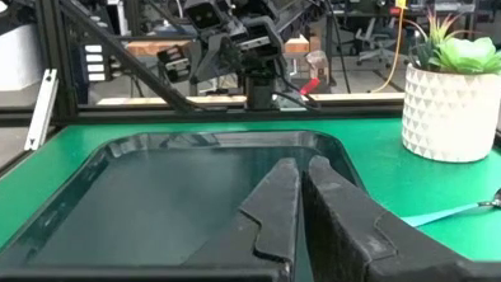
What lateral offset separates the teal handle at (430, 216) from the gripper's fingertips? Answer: Right: 0.170 metres.
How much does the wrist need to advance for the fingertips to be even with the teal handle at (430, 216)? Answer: Roughly 0.298 metres.
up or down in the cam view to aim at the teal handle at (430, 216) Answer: Down.
